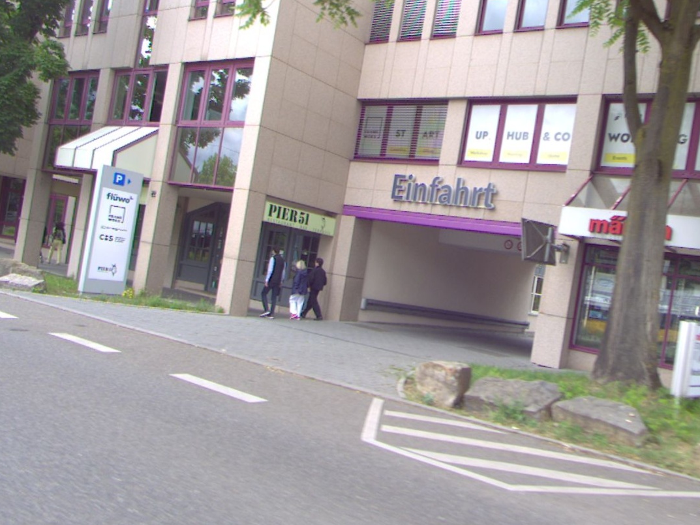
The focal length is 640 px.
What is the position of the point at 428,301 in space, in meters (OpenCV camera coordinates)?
(2.71, 1.28, 21.88)

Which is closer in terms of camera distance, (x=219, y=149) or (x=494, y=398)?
(x=494, y=398)

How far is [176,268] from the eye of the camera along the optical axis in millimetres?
24192

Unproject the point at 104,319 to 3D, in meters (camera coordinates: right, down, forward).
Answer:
(-4.29, 0.99, 12.39)

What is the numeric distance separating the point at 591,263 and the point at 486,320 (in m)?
10.7

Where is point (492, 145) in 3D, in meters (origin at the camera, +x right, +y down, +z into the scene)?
(3.61, -2.87, 16.05)

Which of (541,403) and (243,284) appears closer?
(541,403)

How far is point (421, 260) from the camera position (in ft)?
70.0

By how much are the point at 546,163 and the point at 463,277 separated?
880 centimetres

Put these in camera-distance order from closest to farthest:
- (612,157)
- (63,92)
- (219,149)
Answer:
(612,157) < (219,149) < (63,92)

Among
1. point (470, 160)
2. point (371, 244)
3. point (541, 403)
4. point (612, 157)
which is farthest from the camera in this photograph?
point (371, 244)

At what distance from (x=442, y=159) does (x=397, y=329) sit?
5113 mm

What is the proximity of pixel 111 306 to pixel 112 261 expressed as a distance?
1903mm

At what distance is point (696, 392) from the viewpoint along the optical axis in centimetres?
750

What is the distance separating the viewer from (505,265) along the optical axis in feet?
83.4

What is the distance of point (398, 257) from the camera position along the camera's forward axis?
20433 mm

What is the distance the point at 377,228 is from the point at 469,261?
5358 millimetres

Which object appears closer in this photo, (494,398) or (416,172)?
(494,398)

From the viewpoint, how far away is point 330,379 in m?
8.81

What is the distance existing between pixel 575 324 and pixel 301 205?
8.36m

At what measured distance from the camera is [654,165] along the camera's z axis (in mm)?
8332

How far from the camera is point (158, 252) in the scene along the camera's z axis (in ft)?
63.6

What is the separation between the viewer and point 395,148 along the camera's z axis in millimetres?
18226
